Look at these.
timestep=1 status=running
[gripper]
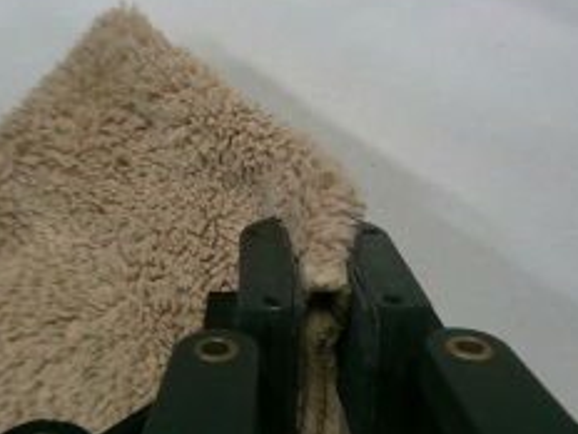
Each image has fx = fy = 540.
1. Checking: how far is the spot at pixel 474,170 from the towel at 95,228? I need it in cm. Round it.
10 cm.
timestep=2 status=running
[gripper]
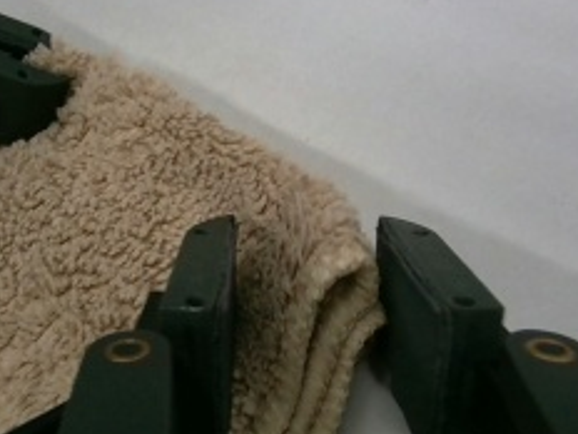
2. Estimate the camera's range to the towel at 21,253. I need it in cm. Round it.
11 cm.
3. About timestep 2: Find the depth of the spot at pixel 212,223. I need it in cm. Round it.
9 cm.
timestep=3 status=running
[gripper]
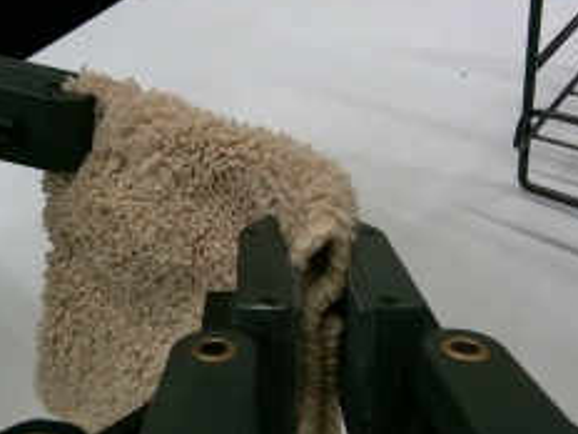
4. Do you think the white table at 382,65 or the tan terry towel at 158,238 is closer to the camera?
The tan terry towel.
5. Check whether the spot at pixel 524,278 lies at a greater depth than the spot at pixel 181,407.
Yes.
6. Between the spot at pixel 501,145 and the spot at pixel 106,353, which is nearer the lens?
The spot at pixel 106,353.
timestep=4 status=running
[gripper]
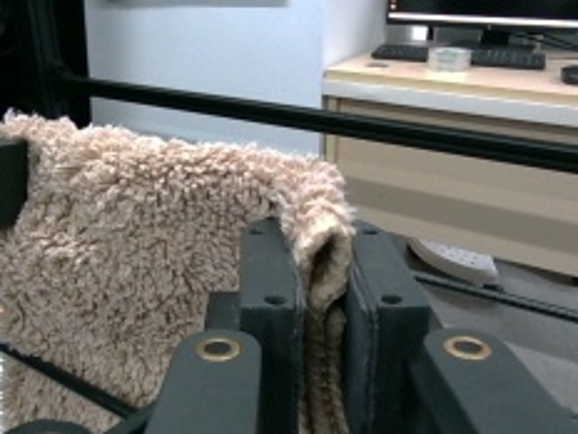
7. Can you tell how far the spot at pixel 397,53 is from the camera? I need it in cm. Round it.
148 cm.
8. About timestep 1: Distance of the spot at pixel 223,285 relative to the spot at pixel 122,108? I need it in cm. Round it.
7 cm.
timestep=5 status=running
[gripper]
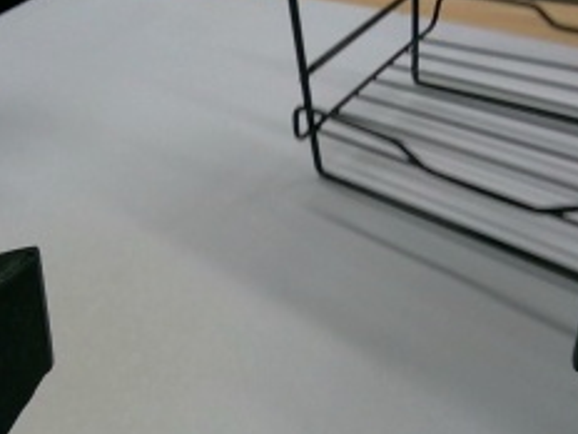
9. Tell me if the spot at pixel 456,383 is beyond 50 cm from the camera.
No.
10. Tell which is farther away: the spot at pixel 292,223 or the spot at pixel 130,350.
The spot at pixel 292,223.
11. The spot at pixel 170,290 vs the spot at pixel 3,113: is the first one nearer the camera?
Yes.
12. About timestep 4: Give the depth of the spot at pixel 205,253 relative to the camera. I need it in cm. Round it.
12 cm.
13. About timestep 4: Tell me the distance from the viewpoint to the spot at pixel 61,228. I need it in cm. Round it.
14 cm.
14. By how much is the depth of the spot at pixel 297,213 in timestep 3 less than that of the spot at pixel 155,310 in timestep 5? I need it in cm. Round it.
16 cm.
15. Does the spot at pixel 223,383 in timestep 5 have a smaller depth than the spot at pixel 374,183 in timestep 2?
No.
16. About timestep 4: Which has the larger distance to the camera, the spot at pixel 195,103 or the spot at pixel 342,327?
The spot at pixel 195,103.
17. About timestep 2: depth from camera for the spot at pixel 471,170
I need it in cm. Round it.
12 cm.
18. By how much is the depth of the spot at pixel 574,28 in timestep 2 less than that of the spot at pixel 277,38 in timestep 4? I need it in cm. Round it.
124 cm.
